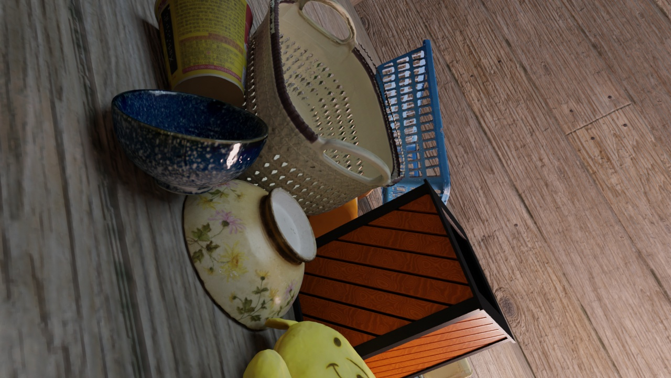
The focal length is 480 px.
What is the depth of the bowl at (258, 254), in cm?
42.9
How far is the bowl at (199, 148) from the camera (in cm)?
37.4
